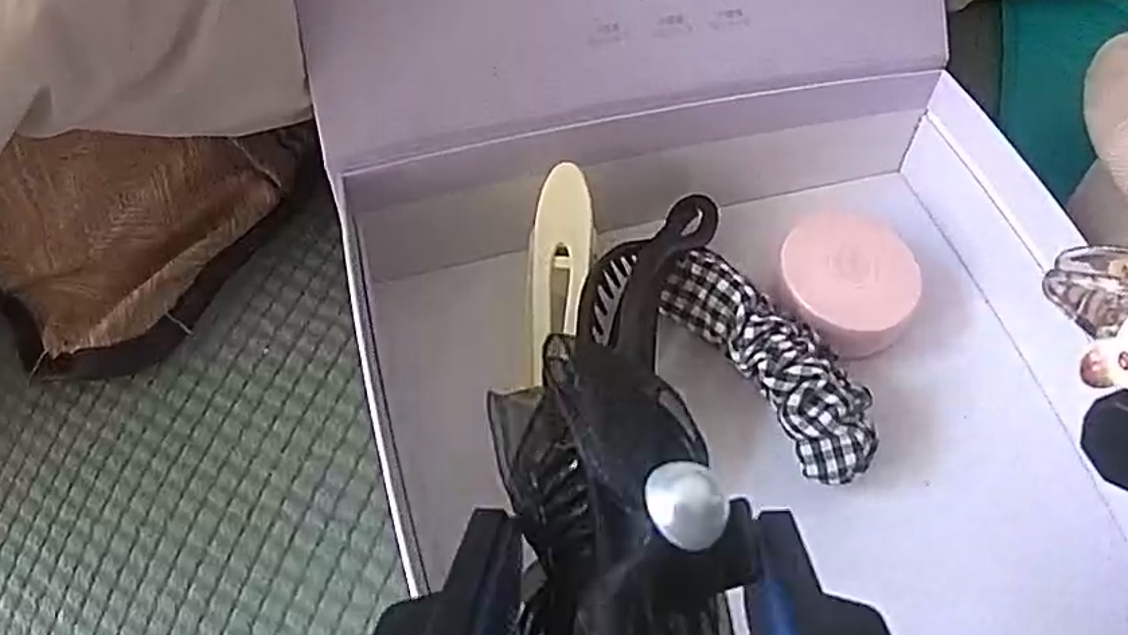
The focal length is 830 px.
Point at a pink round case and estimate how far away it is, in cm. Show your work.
Location: (851, 280)
Edges: (795, 220), (903, 331)
Span in pixels = √((903 − 795)² + (331 − 220)²) = 155 px
Real span ≈ 5.4 cm
Depth = focal length × real span / span in pixels = 830 × 5.4 / 155 = 28.9 cm
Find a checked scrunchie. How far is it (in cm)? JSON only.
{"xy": [785, 367], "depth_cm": 24.1}
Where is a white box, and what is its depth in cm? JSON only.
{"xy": [1022, 515], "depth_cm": 25.0}
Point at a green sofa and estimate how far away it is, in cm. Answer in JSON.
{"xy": [108, 542], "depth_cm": 21.7}
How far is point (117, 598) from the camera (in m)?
0.207
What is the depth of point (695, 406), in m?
0.263
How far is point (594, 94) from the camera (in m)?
0.254
